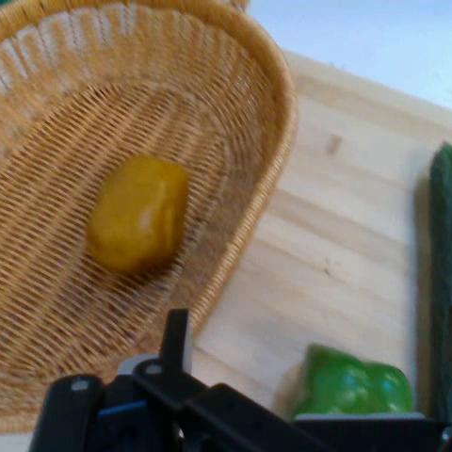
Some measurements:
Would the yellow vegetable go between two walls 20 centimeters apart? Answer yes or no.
yes
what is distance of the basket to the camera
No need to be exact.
Approximately 35 centimeters.
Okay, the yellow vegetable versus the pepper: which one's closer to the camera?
The pepper is closest.
